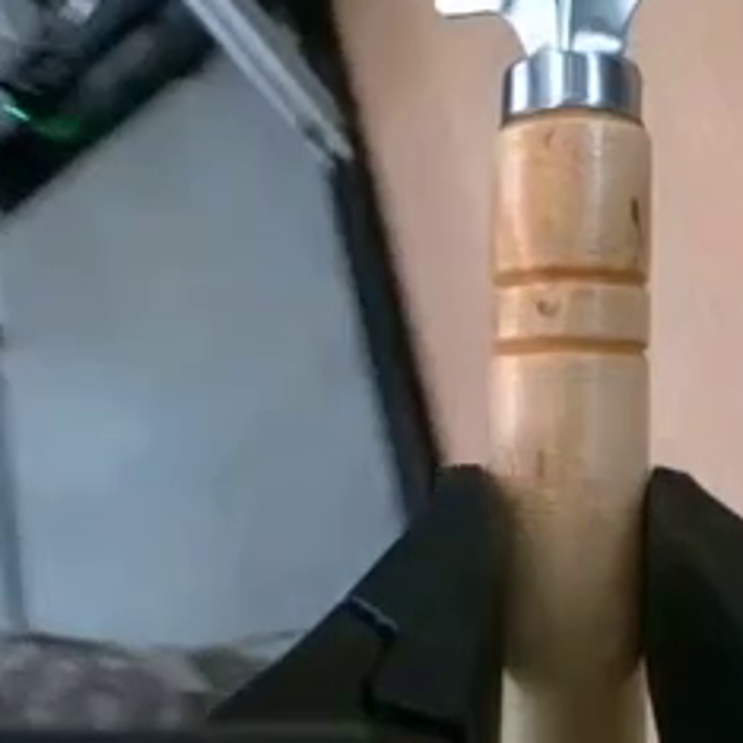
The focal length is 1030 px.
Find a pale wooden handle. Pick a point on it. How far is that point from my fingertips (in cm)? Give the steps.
Where the fingertips would meet: pixel (581, 520), depth ≈ 10.9 cm
Pale wooden handle: pixel (573, 153), depth ≈ 10.2 cm
Forward = object depth − fingertip depth = 10.2 − 10.9 = -0.7 cm
Right of the fingertips ≈ -0.1 cm
Down from the fingertips ≈ -3.7 cm
Straight-line distance = √(forward² + right² + down²) = √((-0.7)² + (-0.1)² + (-3.7)²) = 3.8 cm
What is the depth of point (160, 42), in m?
0.581
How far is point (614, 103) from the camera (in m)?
0.103
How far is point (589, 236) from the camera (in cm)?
10.1
